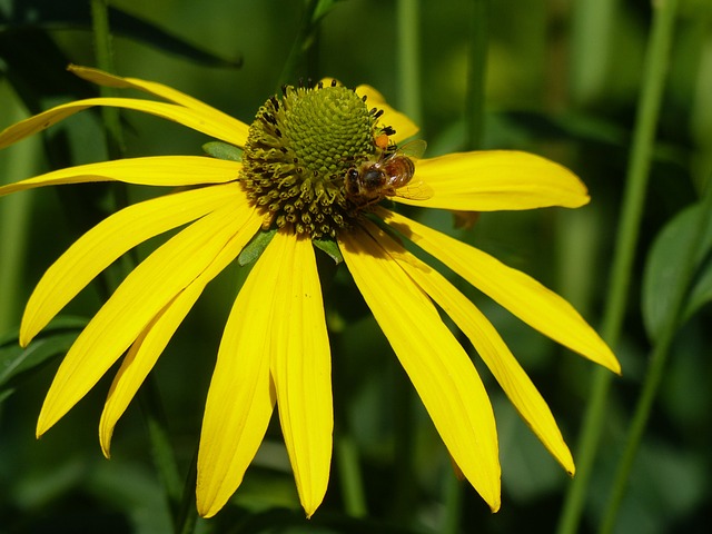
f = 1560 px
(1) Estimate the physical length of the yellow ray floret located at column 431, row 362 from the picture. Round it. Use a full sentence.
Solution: The object referred to as the yellow ray floret located at column 431, row 362 is roughly 0.04 meters long.
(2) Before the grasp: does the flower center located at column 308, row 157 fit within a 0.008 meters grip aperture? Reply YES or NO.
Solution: NO
